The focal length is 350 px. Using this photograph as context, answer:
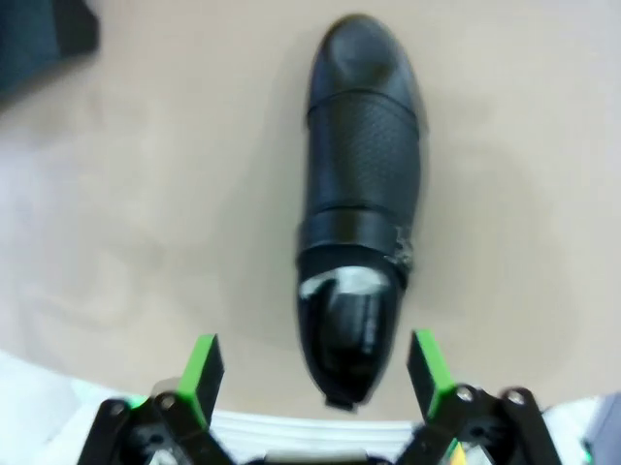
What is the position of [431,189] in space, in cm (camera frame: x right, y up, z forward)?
(9.6, 4.0, 26.7)

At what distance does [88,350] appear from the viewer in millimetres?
399

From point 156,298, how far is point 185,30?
269mm

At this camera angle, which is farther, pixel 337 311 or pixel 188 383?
pixel 337 311

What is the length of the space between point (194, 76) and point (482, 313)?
0.331 metres

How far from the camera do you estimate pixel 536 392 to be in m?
0.299

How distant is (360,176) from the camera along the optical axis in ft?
0.677

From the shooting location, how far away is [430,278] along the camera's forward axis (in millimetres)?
288

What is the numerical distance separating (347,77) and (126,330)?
1.184 feet

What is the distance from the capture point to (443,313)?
0.294 metres

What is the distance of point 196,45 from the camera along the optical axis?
26.4 centimetres

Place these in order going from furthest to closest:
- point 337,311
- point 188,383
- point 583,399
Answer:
point 583,399 → point 337,311 → point 188,383

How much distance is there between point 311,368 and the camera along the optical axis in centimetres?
21.8

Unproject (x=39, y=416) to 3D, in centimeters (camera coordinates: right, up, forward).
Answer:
(-50.2, -32.7, 45.2)

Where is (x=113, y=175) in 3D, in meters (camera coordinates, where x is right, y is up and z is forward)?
(-0.201, 0.065, 0.316)

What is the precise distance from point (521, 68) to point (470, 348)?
252 millimetres

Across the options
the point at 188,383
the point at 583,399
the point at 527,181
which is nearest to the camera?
the point at 188,383

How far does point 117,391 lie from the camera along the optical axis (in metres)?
0.411

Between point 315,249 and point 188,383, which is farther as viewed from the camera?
point 315,249

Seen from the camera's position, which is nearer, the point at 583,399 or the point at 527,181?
the point at 527,181

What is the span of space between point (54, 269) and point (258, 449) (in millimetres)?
473

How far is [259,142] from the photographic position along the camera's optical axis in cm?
28.1

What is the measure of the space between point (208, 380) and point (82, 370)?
1.467 ft
